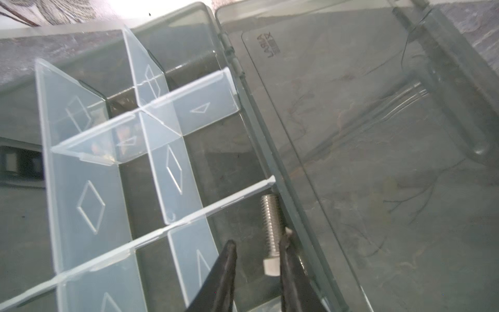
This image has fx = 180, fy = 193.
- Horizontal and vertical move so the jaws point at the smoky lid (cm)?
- 11.1 centimetres to the right and 2.7 centimetres up in the end effector's frame.
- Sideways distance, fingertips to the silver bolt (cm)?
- About 1.2 centimetres to the right.
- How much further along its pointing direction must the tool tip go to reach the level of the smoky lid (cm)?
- Roughly 8.2 centimetres.
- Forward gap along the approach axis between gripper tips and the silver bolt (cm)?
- 2.7 centimetres or so.
